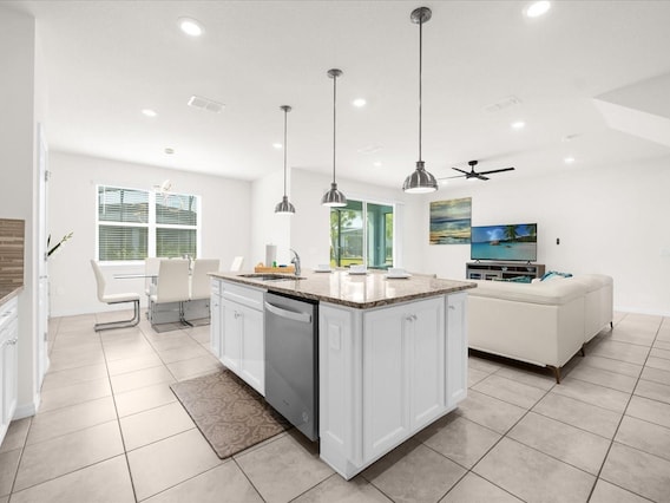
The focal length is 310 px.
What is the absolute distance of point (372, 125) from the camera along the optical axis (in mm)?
4053

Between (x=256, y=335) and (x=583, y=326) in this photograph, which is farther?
(x=583, y=326)

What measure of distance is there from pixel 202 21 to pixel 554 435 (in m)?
3.60

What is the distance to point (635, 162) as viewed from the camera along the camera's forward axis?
5.47 meters

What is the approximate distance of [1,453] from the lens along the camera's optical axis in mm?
1773

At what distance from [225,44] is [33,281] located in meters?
2.22

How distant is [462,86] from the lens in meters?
3.02

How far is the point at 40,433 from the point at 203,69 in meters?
2.95

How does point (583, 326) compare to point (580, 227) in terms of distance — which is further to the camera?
point (580, 227)

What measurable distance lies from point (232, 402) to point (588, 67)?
4.01 m

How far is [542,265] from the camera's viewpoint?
253 inches

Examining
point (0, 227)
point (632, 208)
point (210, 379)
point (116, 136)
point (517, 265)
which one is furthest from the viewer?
point (517, 265)

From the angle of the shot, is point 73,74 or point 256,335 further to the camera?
point 73,74

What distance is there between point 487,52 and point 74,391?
4305mm

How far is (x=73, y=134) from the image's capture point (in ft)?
14.4

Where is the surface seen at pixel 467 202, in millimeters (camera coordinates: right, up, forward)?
(3329, 1224, 7777)

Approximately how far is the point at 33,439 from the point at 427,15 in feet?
12.0

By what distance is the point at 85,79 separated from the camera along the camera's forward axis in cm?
296

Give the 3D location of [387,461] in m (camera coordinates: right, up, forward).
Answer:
(0.29, -1.15, 1.71)

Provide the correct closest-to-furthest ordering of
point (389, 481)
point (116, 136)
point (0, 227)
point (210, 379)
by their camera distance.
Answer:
point (389, 481) → point (0, 227) → point (210, 379) → point (116, 136)

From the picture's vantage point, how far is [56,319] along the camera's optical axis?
507cm

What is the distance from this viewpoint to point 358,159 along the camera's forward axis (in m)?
5.68

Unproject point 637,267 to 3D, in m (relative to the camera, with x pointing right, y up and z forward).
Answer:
(5.38, -0.28, 5.49)
